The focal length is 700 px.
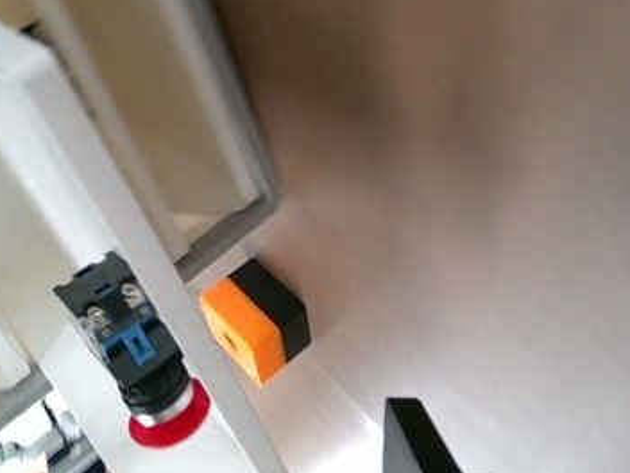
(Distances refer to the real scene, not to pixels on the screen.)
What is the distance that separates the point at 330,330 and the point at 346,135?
0.847ft

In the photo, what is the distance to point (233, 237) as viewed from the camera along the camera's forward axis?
0.503 m

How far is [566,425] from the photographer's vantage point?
404 mm

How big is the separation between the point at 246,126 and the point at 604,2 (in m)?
0.280

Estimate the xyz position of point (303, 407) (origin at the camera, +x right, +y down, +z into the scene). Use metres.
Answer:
(-0.017, 0.203, 0.855)

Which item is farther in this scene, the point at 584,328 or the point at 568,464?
the point at 568,464

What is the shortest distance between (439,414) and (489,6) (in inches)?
13.84

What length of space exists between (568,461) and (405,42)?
0.266 meters

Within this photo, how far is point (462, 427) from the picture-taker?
51.6 centimetres

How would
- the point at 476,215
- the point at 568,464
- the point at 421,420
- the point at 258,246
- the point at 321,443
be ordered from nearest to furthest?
1. the point at 421,420
2. the point at 476,215
3. the point at 568,464
4. the point at 258,246
5. the point at 321,443

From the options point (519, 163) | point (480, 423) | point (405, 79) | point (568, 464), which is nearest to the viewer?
point (519, 163)

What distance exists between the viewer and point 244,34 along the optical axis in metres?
0.406

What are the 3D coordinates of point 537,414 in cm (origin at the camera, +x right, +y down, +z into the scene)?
(12.4, 9.9, 42.1)

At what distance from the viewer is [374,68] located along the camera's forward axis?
0.330 m

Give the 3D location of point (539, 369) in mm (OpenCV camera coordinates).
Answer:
(116, 69, 388)

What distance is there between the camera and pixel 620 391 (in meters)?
0.347

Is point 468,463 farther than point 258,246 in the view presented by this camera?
No

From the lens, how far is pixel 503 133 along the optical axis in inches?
11.56

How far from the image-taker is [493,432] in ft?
1.583

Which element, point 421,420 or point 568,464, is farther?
point 568,464

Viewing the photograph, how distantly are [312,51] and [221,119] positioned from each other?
118mm

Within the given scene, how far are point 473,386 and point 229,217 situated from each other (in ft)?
0.650

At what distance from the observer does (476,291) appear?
1.272 feet
